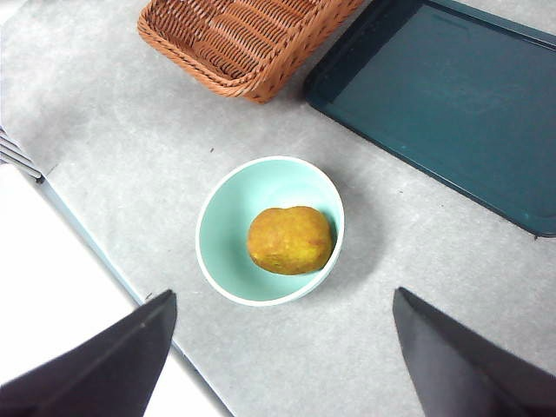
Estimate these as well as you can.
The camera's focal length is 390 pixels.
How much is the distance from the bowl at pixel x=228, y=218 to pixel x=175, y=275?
3.2 inches
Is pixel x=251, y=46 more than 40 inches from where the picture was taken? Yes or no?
No.
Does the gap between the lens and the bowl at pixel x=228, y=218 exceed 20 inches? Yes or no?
No.
